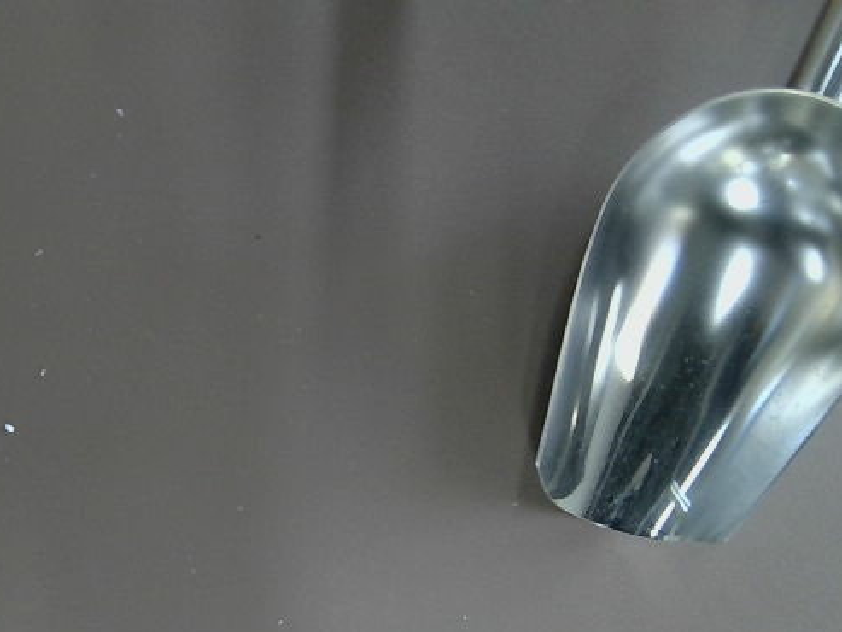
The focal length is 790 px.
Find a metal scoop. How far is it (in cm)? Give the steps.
Location: (709, 327)
Endpoints: (674, 539), (780, 88)
Apparent span = √((780 − 674)² + (539 − 88)²) = 463 px
Actual span ≈ 14.2 cm
Distance = focal length × actual span / apparent span = 790 × 14.2 / 463 = 24.2 cm
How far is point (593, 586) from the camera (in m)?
0.28
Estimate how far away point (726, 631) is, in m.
0.28
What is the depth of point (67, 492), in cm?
28.4
